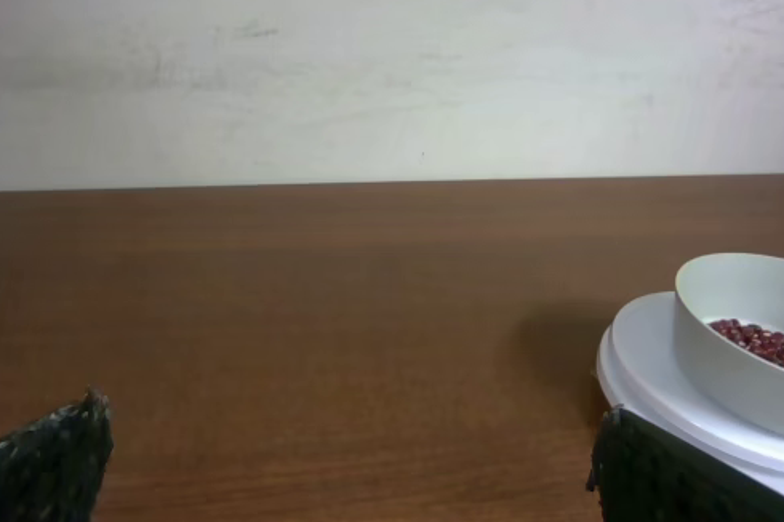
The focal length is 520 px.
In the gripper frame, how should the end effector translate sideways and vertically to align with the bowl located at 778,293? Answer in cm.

Move 25.8 centimeters to the right and 9.2 centimeters down.

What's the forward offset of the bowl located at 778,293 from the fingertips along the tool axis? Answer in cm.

Close to 20.3 centimeters.

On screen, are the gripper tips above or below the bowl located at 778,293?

In the shot, the gripper tips are below the bowl located at 778,293.

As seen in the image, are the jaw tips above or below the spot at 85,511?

The jaw tips appear above the spot at 85,511 in the image.

